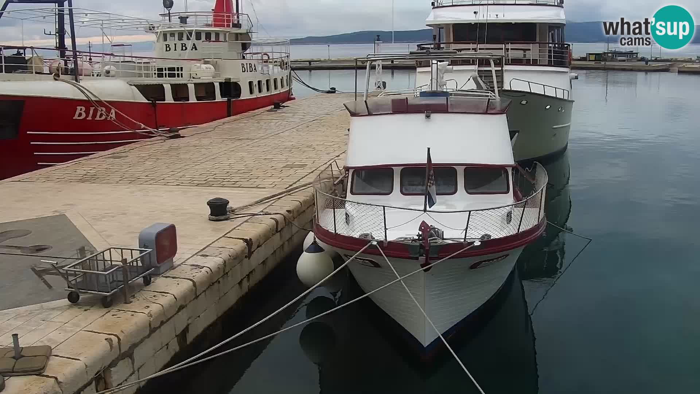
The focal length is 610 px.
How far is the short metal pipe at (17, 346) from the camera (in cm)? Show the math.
Edge pixels: (15, 333), (17, 359)
Physical size ≈ 25.0 cm
Apparent size = sqrt((17 - 15)^2 + (359 - 333)^2) = 26 px
Distance = focal length * physical size / apparent size = 610 * 25.0 / 26 = 586.5 cm
